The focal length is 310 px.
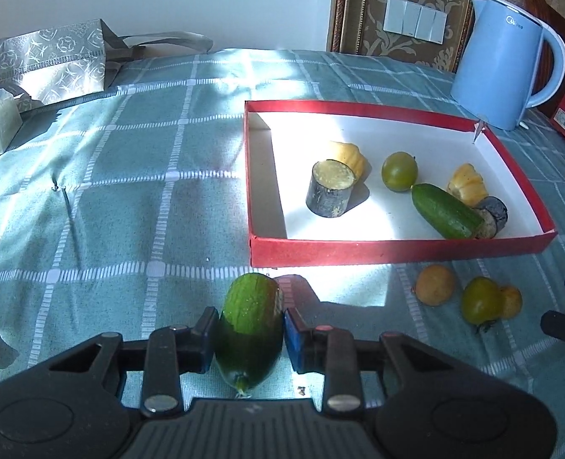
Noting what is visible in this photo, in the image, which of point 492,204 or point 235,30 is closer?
point 492,204

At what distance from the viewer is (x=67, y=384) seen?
0.053 metres

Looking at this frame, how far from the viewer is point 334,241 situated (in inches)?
7.66

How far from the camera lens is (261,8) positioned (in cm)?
54.3

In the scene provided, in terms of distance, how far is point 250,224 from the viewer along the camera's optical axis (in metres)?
0.195

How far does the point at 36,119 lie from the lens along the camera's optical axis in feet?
1.117

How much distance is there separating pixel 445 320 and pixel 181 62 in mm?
528

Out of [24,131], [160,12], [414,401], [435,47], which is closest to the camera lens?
[414,401]

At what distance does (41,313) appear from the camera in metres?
0.168

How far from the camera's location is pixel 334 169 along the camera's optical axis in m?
0.236

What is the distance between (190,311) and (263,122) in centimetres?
22.1

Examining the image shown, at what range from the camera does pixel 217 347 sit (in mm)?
124

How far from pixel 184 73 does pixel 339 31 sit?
363 mm

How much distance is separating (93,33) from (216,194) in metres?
0.331

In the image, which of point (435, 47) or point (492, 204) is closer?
point (492, 204)

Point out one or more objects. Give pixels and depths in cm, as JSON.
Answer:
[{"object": "silver bag", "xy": [40, 64], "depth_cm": 31.6}, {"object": "cucumber", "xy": [447, 210], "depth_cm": 23.3}, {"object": "red box", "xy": [388, 253], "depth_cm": 21.3}, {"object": "sugarcane stub", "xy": [331, 187], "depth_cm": 22.4}, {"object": "green tomato", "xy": [399, 172], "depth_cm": 26.0}]

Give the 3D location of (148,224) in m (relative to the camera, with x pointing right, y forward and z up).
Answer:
(-0.103, 0.226, 0.004)

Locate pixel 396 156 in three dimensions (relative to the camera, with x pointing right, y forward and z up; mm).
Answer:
(103, 264, 65)
